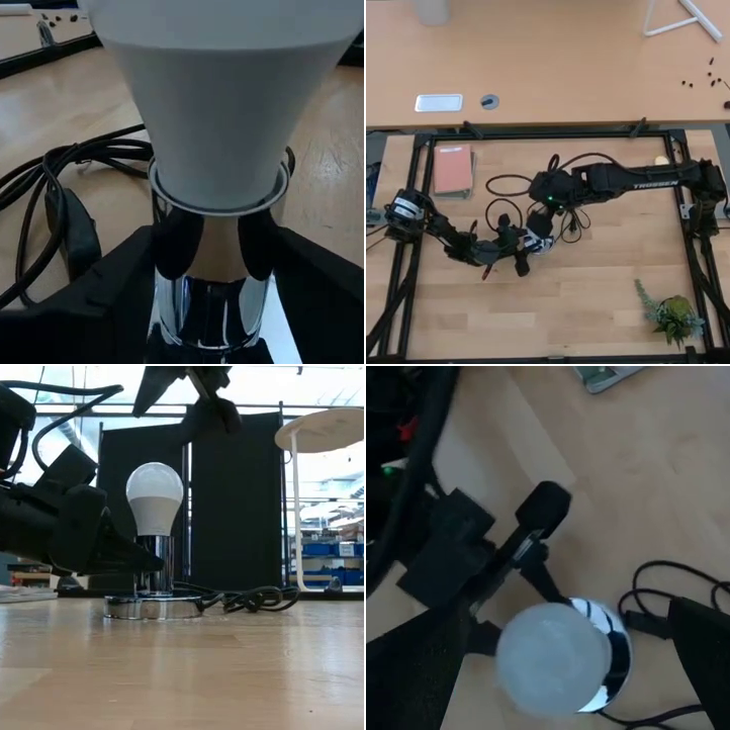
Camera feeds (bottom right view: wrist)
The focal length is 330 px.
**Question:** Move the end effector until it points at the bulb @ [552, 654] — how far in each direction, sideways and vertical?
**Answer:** Approximately 0.3cm to the left and 5.4cm down.

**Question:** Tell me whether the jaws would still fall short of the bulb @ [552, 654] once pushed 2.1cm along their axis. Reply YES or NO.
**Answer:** YES

